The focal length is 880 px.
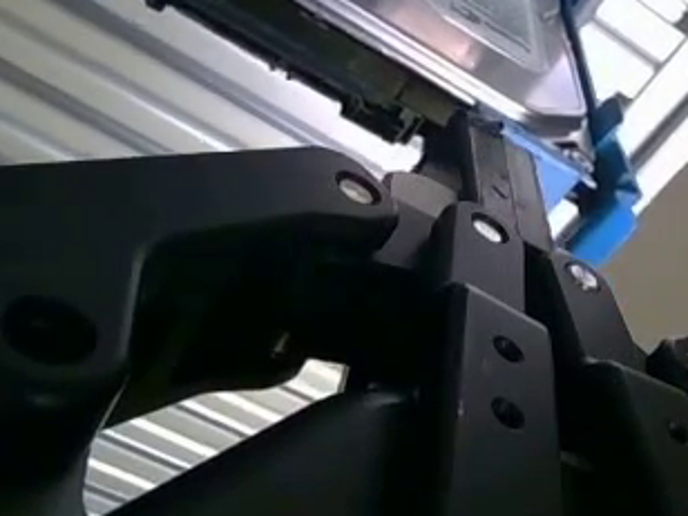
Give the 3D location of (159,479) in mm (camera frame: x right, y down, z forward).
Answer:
(-94, 114, 479)

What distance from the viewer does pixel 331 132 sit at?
0.350 meters

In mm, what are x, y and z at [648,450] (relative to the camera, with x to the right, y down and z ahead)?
(29, 19, 83)

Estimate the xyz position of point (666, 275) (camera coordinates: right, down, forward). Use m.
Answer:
(0.521, 0.030, 1.375)

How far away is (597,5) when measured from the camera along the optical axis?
0.297m

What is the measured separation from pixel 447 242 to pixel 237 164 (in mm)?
27

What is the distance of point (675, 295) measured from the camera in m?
1.398

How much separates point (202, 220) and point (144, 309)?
10mm

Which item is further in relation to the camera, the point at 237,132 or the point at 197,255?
the point at 237,132

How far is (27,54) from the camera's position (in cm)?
34.3

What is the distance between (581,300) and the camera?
0.113m

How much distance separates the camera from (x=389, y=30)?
169 millimetres

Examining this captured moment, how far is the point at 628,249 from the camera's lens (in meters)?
1.353

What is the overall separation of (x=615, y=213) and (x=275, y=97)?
20.1 centimetres

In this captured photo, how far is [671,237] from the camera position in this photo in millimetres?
1329

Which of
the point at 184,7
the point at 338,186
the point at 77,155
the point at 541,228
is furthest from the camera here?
the point at 77,155

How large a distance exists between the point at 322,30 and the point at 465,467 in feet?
0.364

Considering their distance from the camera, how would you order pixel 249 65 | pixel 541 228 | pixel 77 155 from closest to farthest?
1. pixel 541 228
2. pixel 249 65
3. pixel 77 155

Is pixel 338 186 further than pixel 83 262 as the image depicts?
Yes

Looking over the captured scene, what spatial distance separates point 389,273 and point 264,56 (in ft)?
0.265

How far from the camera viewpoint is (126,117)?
1.163ft

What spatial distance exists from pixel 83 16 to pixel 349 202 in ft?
0.853
